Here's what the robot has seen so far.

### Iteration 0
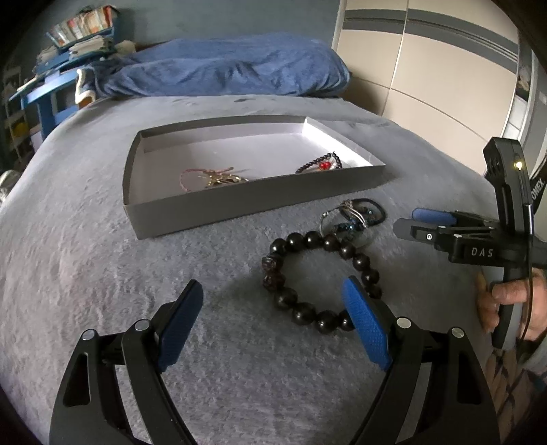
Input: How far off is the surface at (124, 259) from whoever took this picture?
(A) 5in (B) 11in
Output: A

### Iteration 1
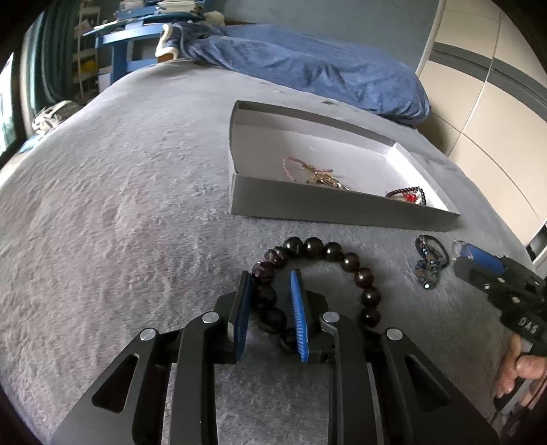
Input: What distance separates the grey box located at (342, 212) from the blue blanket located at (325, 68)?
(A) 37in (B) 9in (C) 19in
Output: A
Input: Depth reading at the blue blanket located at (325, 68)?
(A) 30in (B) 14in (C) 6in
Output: A
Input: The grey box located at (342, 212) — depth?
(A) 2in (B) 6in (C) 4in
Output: B
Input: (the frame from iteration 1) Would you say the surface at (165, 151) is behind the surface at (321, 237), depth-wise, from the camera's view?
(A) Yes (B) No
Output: A
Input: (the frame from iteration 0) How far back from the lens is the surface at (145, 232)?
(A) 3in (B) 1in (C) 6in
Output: C
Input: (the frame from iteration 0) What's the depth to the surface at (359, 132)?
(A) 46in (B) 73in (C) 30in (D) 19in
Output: D
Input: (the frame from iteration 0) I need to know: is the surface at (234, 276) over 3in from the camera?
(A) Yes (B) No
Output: A
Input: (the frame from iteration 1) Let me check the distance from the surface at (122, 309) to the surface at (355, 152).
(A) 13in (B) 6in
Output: A
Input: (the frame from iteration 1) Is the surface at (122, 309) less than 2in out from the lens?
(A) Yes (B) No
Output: B
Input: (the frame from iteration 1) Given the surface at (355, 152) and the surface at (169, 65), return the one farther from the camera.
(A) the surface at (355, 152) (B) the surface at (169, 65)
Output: B
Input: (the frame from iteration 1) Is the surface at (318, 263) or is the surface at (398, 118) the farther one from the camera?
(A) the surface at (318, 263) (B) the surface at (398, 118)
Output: B
